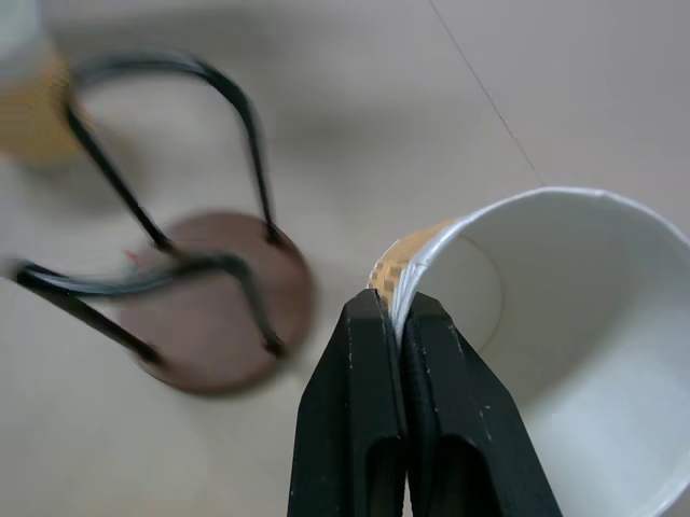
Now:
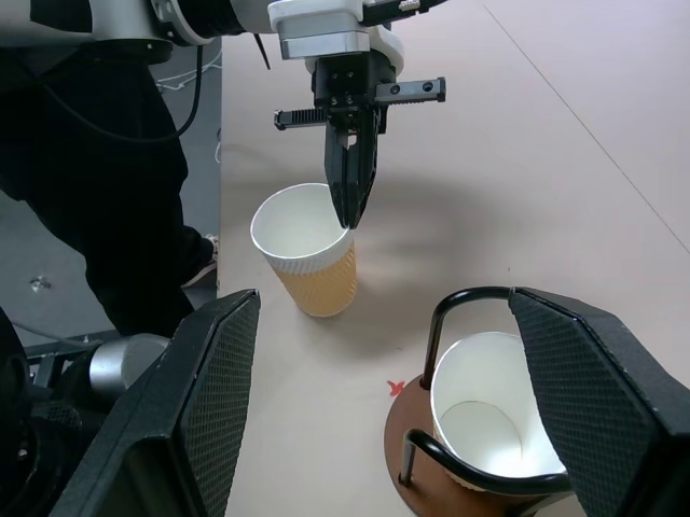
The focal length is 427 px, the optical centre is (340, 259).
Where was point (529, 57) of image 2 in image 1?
out of view
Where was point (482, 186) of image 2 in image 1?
[267, 28]
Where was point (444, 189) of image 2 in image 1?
[220, 30]
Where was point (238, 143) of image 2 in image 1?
out of view
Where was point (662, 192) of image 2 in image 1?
[461, 37]
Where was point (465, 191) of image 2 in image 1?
[245, 33]
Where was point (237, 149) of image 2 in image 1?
out of view
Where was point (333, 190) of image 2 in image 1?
out of view
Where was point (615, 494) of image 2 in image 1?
on the gripper
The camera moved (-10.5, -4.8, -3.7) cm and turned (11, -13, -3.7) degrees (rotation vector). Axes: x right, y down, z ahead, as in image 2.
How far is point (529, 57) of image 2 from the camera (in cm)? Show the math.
Match in image 1: out of view, so can't triangulate
Depth: about 53.2 cm
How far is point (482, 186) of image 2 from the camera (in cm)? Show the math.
Match in image 1: (267, 28)
Lens distortion: small
Corrected for the turn = (267, 28) rotated by (-11, 13, 3.7) degrees = (378, 126)
Parallax in x = 378 - 482 = -104 px
Pixels from centre = 378 - 340 = 38 px
Depth = (focal length * move right - pixels from centre * move ahead) / parallax = (427 * (-10.5) - 38 * (-3.7)) / (-104) = (-4483.5 - (-140.6)) / (-104) = -4342.9 / (-104) = 41.8 cm
